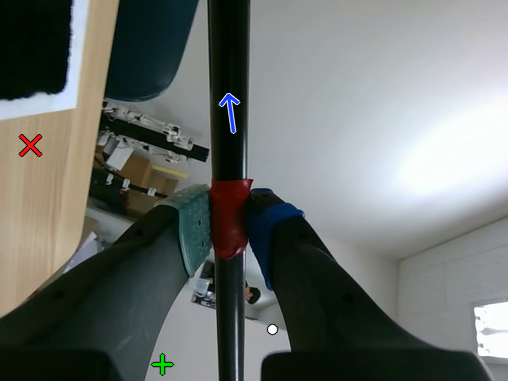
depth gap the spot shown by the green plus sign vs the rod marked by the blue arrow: 7.8 ft
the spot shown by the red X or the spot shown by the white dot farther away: the spot shown by the white dot
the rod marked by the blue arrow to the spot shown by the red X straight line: 1.1 ft
